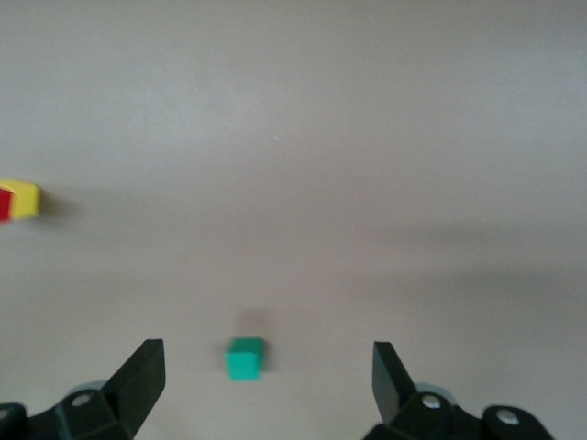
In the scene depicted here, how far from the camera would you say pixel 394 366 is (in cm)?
12.5

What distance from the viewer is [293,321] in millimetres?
588

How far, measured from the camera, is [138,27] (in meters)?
0.52

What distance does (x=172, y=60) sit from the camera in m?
0.52

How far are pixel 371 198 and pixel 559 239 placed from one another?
0.937 feet

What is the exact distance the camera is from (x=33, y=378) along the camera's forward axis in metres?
0.66

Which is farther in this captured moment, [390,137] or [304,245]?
[304,245]

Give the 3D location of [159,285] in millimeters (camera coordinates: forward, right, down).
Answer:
(598, -231, 108)

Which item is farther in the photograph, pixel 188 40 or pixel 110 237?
pixel 110 237

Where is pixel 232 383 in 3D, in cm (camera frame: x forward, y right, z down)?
(62.5, -11.2, 28.7)

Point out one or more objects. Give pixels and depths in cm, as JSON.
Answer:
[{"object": "yellow cube", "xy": [28, 199], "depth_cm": 56.6}]

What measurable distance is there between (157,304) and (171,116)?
0.31 meters

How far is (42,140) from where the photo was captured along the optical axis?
0.56 metres

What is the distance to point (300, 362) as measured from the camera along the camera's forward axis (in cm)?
60.3

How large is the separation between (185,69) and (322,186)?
0.876 ft

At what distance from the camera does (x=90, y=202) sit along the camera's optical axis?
0.58 metres

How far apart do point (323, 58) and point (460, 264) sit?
0.37 m
